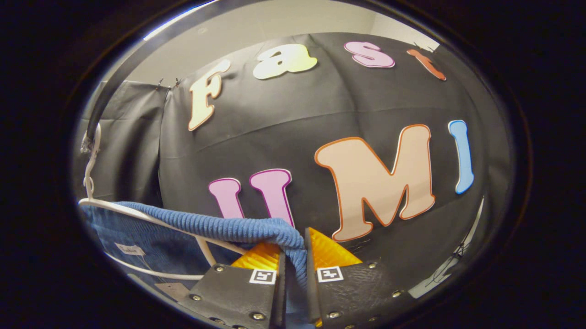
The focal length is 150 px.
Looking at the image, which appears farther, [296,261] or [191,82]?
[191,82]

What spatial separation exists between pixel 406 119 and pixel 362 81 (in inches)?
7.83

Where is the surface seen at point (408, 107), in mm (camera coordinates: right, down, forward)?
(363, -218, 317)

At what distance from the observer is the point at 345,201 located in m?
0.350

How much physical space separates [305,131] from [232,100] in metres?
0.321

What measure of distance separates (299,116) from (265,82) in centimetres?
22.3

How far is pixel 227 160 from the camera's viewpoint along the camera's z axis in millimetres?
440

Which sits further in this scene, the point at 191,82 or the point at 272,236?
the point at 191,82

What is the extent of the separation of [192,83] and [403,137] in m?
1.024

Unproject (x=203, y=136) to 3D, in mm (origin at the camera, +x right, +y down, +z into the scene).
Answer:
(-350, -139, 476)

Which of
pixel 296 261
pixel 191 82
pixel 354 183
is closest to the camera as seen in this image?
pixel 296 261

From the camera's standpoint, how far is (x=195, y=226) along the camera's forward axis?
0.087 meters

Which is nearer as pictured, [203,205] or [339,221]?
[339,221]

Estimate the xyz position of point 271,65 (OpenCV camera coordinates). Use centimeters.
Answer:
(-8.9, -45.9, 43.8)

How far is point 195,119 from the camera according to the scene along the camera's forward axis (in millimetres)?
498

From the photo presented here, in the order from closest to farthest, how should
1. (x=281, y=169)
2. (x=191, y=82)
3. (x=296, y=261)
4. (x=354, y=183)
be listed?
(x=296, y=261) → (x=354, y=183) → (x=281, y=169) → (x=191, y=82)

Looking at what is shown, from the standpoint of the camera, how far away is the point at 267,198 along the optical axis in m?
0.405

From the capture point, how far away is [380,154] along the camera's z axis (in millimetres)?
333

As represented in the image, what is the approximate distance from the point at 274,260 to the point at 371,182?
1.075 feet

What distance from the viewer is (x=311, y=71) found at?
1.302 feet

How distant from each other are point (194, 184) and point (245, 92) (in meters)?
0.431

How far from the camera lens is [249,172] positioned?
420mm

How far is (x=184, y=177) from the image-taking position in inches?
18.20
